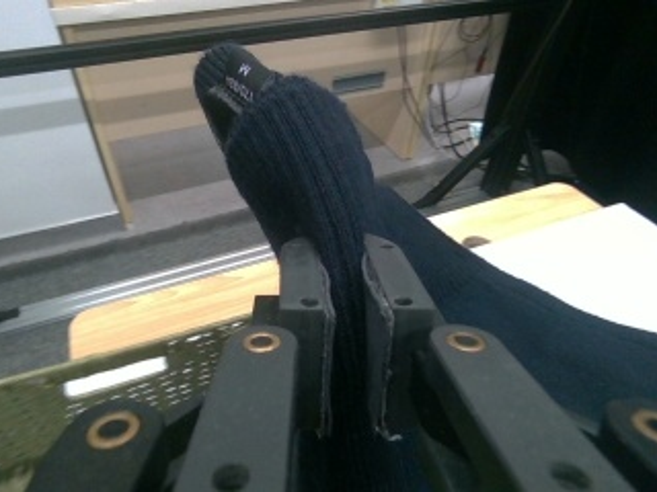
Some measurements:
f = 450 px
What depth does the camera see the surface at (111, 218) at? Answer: 145.8 centimeters
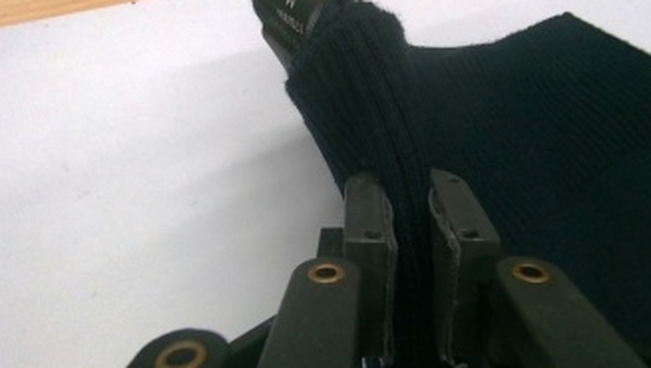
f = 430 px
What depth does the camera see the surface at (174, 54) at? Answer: 21.4 centimeters
